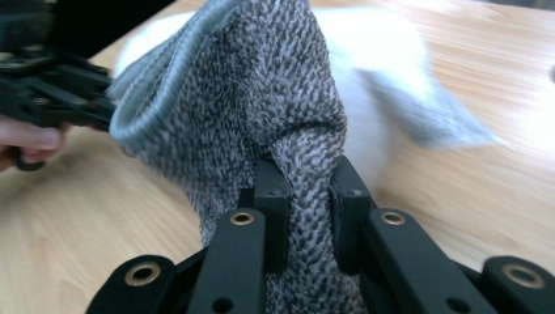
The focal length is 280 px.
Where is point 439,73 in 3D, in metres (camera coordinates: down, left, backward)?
(-0.078, -0.151, -0.261)

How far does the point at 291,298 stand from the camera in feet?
0.255

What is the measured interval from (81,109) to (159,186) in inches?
3.54

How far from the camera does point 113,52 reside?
437mm

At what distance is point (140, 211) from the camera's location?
249mm

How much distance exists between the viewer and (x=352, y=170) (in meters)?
0.089

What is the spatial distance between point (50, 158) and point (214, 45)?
1.113 feet

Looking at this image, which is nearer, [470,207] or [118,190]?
[470,207]

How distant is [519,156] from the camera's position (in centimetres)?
19.9

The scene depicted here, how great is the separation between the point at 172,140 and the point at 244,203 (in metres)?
0.030

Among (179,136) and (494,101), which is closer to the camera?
(179,136)

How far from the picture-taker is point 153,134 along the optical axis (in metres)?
0.087

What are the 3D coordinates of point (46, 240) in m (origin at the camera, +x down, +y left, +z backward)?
(0.075, 0.209, -0.256)

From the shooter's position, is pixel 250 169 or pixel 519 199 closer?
pixel 250 169

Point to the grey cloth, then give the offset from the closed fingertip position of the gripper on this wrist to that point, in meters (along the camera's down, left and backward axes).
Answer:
(262,118), offset (-0.020, 0.013, 0.024)

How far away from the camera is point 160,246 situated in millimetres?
224

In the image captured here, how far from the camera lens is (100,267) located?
8.91 inches
